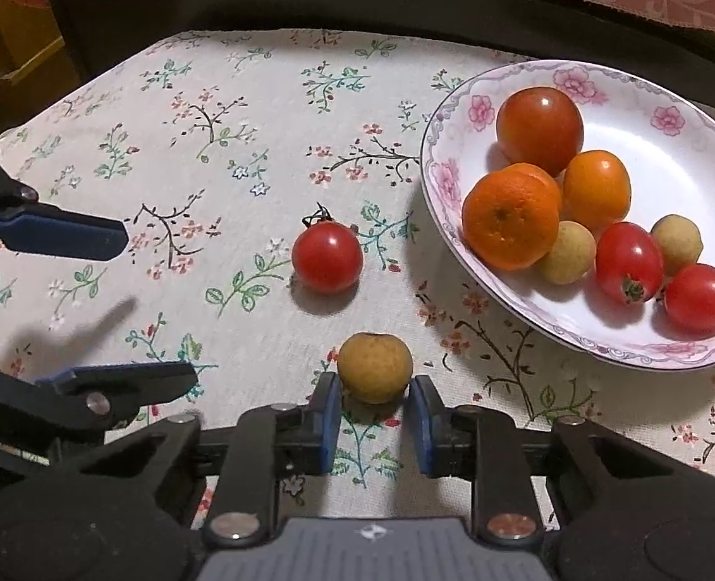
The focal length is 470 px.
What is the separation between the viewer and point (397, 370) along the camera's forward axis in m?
0.14

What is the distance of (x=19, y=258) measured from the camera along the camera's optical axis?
21.8 cm

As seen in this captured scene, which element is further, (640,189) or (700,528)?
(640,189)

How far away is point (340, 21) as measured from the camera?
0.30m

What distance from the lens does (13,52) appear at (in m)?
0.61

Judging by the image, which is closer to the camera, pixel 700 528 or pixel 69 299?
pixel 700 528

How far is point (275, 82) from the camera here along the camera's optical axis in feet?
0.91

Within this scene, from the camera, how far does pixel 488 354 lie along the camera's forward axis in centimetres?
17.3

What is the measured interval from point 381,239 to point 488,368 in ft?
0.24

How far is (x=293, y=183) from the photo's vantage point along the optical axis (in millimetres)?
229

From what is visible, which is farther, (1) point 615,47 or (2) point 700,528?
(1) point 615,47

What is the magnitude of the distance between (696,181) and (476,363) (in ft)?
0.51

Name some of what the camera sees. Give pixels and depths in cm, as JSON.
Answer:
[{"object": "small tan round longan", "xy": [374, 365], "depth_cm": 14.2}, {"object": "floral-clothed table", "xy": [217, 153], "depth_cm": 24.6}]

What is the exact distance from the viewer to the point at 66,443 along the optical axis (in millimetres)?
94

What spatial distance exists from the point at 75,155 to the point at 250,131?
0.407 feet

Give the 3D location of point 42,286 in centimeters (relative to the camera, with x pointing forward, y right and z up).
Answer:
(20.6, -16.3, 0.1)

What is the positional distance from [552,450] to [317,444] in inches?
1.97

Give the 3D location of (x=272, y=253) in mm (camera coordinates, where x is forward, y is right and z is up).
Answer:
(206, -37, 16)
